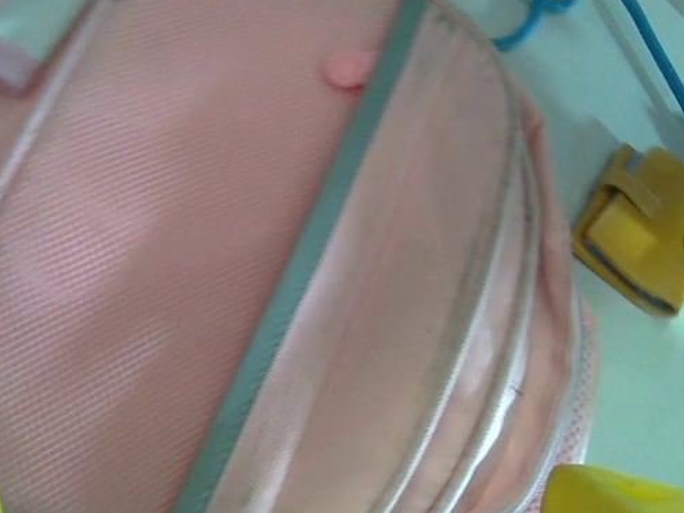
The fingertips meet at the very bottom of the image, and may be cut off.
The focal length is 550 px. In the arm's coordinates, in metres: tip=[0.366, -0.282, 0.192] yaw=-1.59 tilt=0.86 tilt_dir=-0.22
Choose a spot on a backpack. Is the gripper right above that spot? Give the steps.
Backpack: pixel (233, 267)
Spot straight below the gripper: (221, 497)
Offset right in the picture ≈ 0.002 m
Offset up in the picture ≈ 0.068 m
Picture right, in the arm's axes = (cos(yaw), sin(yaw)) = (cos(-1.59), sin(-1.59)) = (-0.019, -1.000)
Picture up, in the arm's axes = (-sin(yaw), cos(yaw)) = (1.000, -0.019)
Move = offset right × picture right + offset up × picture up = 0.002 × (-0.019, -1.000) + 0.068 × (1.000, -0.019) = (0.068, -0.003) m
Goal = tip + move = (0.366, -0.282) + (0.068, -0.003) = (0.434, -0.285) m
Length of the move = √(0.068² + (-0.003)²) = 0.068 m
Lined up (within 0.02 m)? 0.068 ≥ 0.02, so no
